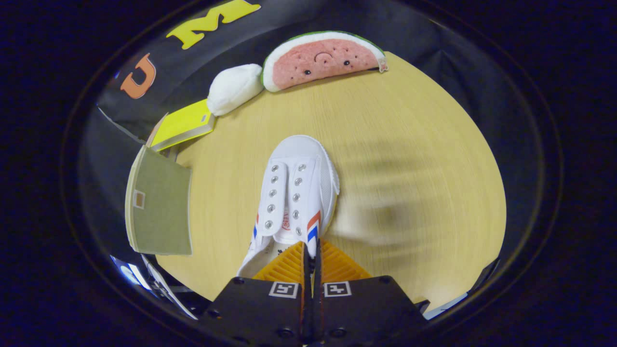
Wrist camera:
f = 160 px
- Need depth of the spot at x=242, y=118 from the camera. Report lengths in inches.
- About 13.1 inches.
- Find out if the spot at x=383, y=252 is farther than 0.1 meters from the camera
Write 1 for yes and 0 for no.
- 1
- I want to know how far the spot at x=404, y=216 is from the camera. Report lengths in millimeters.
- Roughly 163 millimeters from the viewpoint.
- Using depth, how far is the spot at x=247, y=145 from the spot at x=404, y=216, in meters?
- Around 0.303 meters.
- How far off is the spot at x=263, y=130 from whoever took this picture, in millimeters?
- Roughly 290 millimeters from the viewpoint.
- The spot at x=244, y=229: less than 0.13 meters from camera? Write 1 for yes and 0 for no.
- 0
